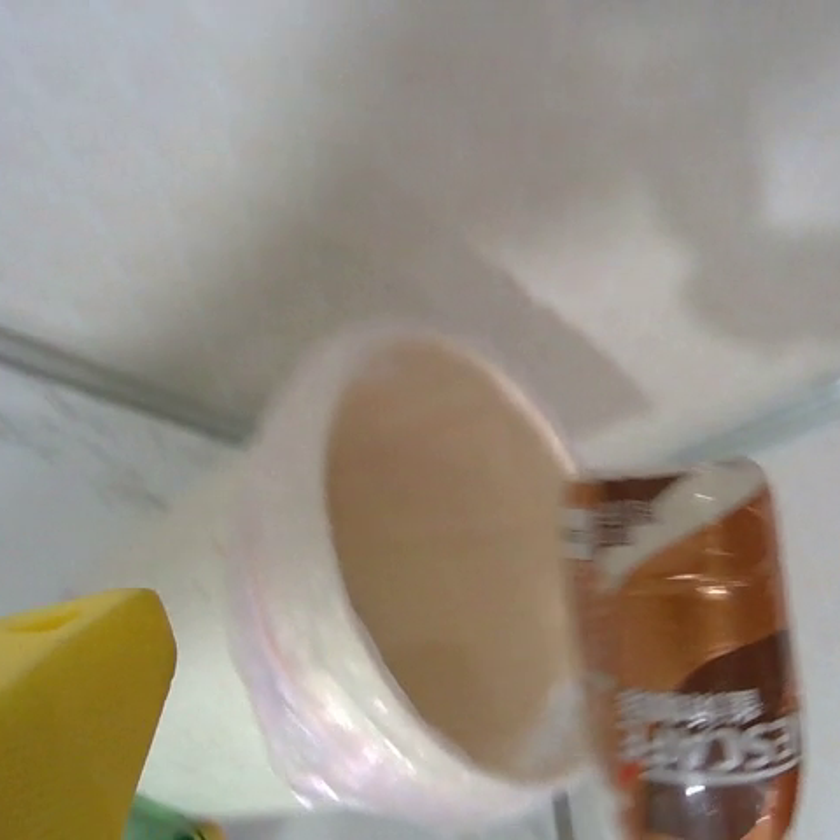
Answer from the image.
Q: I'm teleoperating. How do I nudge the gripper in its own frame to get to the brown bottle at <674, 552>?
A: 4.0 cm to the right; 4.1 cm down; 6.4 cm forward
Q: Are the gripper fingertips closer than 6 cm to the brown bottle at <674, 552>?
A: No
